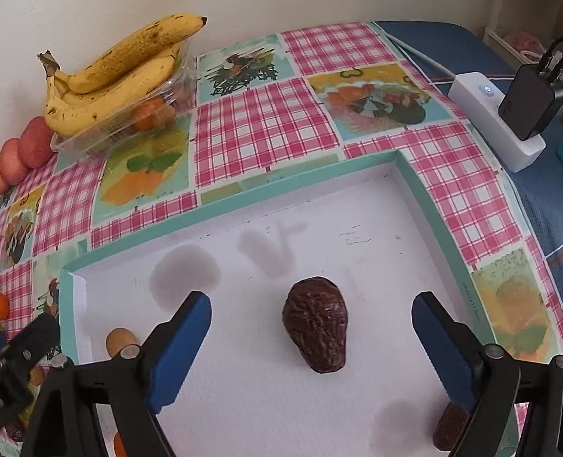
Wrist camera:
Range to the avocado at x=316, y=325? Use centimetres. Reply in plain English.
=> Maybe 13.7 centimetres.
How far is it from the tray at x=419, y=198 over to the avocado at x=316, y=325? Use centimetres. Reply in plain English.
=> Looks like 10.4 centimetres.
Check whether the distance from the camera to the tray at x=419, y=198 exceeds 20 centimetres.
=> no
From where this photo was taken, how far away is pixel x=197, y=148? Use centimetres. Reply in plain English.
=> Somewhere near 23.7 centimetres.
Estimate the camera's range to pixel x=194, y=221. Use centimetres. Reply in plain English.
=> About 18.7 centimetres from the camera.
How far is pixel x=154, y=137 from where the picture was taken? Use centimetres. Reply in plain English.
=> The depth is 26.2 centimetres.
